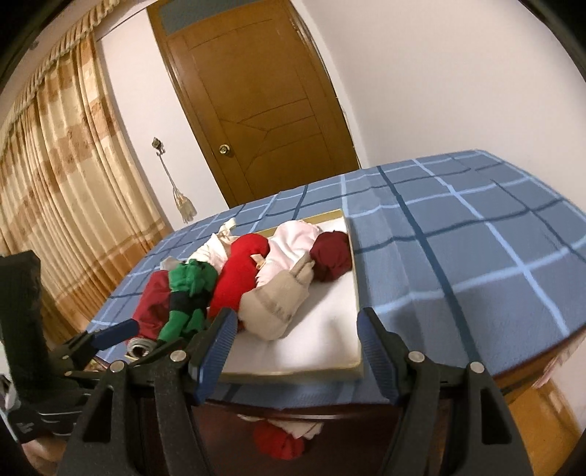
**Question:** How far apart are the beige roll at (278, 304) and the point at (319, 377) in real space, point to point? Roughly is fine. Use a full sentence.
**Answer:** distance from the beige roll at (278, 304) to the point at (319, 377) is roughly 3 inches

**Question:** depth from camera for the beige roll at (278, 304)
Roughly is fine. Use a full sentence.
**Answer:** Looking through the camera, the beige roll at (278, 304) is about 8 inches away.

**Question:** How far into the scene is the point at (463, 359), counting from the camera? Roughly is fine. Use a full sentence.
**Answer:** The camera is separated from the point at (463, 359) by 5 inches.

**Question:** Which is nearer to the camera, would you say: the point at (177, 287) or the point at (319, 377)? Use a full sentence.
**Answer:** The point at (177, 287) and the point at (319, 377) differ in depth, and the closer of them is the point at (319, 377).

**Question:** Is the point at (351, 135) nearer to the camera than the point at (430, 146), or the other way round? Use a full sentence.
**Answer:** Out of the point at (430, 146) and the point at (351, 135), closest to the camera is the point at (430, 146).

**Question:** How far away from the viewer does the point at (223, 191) sit? Roughly is fine. Use a full sentence.
**Answer:** In this image, the depth of the point at (223, 191) is roughly 52 inches.

